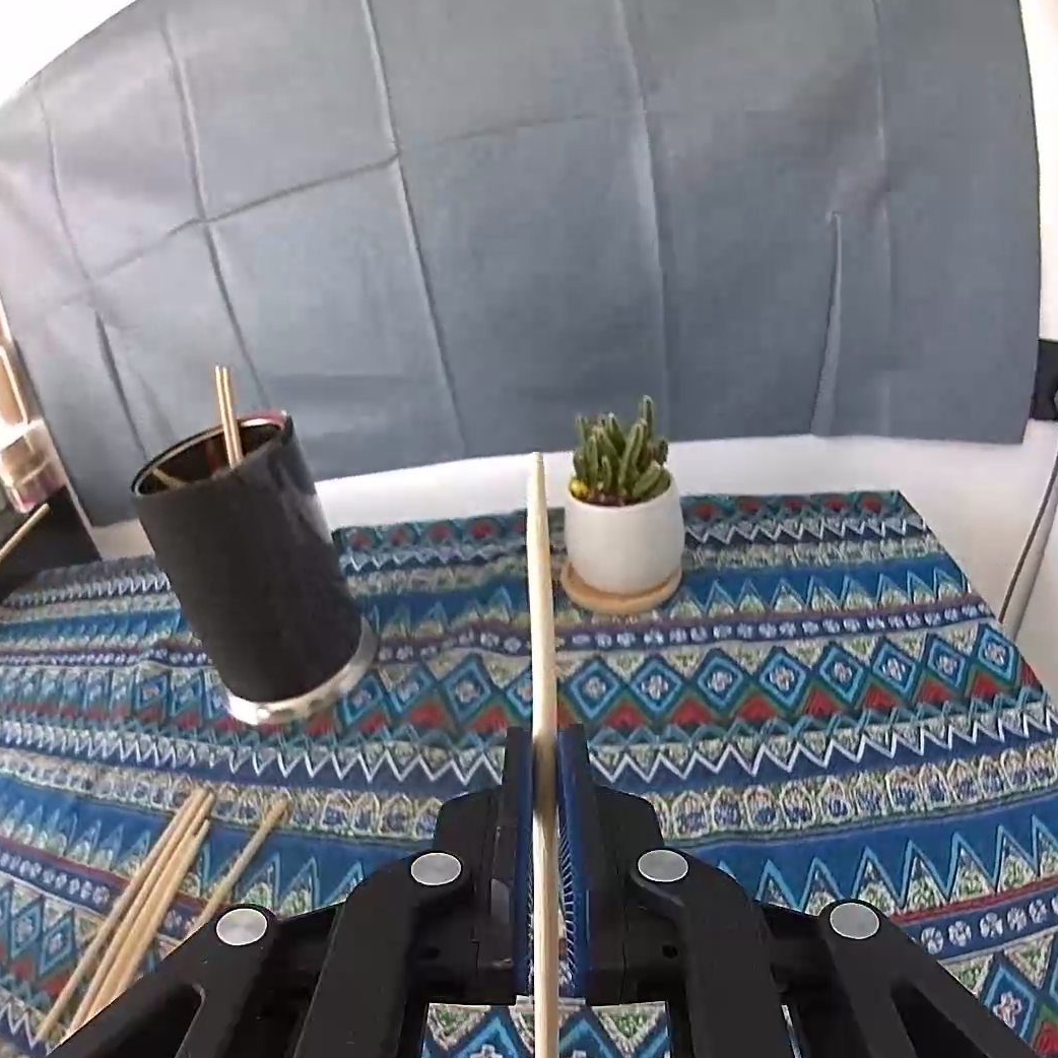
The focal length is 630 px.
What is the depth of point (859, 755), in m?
0.279
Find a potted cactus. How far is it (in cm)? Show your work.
Location: (625, 527)
Edge pixels: (621, 421), (626, 596)
Span in the image = √((626 - 621)² + (596 - 421)²) = 175 px
True span ≈ 11.0 cm
Distance from the camera = focal length · true span / span in the image = 630 · 11.0 / 175 = 39.6 cm
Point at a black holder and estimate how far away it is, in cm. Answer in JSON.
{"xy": [242, 541], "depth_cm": 30.9}
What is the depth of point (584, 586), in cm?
42.0
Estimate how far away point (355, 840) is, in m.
0.291
